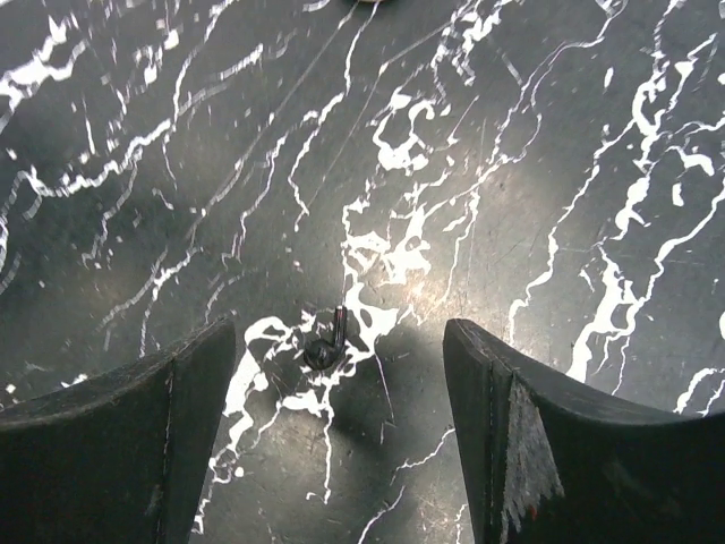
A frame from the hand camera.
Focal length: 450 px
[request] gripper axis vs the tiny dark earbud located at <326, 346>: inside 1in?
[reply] nope
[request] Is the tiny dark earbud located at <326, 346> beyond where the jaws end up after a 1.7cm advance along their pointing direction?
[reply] yep
